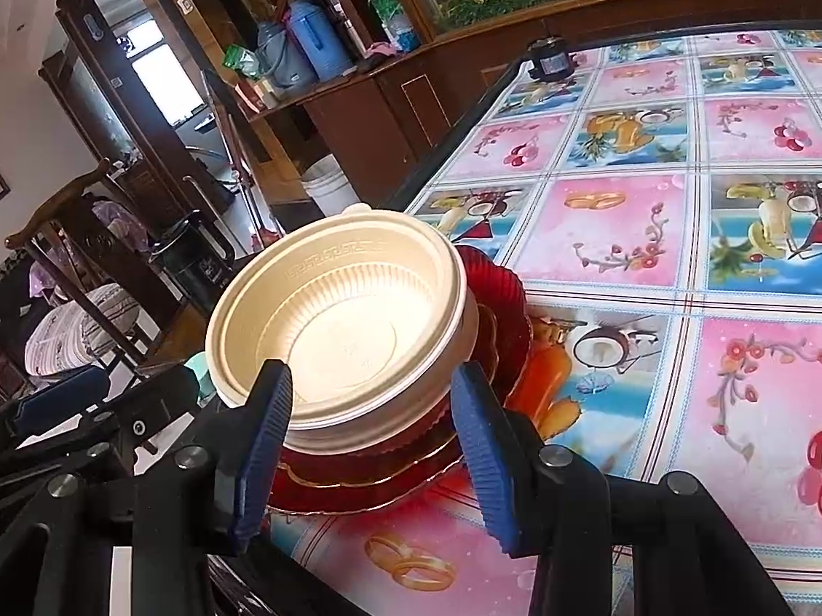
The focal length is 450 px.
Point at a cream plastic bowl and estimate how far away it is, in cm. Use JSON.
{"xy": [360, 299], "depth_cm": 29.4}
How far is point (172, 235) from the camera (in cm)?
109.3
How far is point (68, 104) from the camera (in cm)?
376.7
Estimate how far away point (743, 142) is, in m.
0.281
